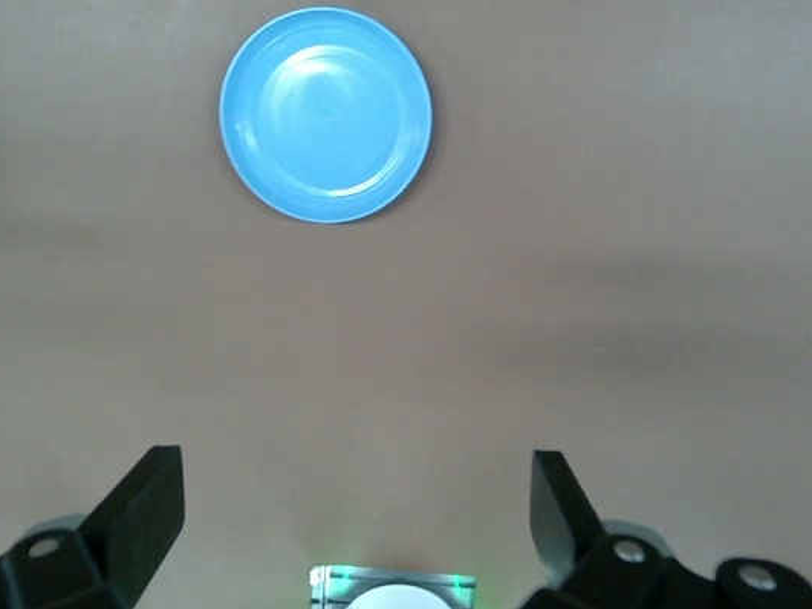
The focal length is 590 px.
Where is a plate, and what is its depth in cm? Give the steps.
Pixel: (324, 91)
Edges: (325, 8), (325, 222)
Apparent size = 222 − 8 = 214 px
True size ≈ 20.0 cm
Distance from the camera = focal length × true size ÷ apparent size = 590 × 20.0 ÷ 214 = 55.1 cm
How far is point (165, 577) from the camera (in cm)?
69.6
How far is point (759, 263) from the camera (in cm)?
60.4
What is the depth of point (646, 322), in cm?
61.9
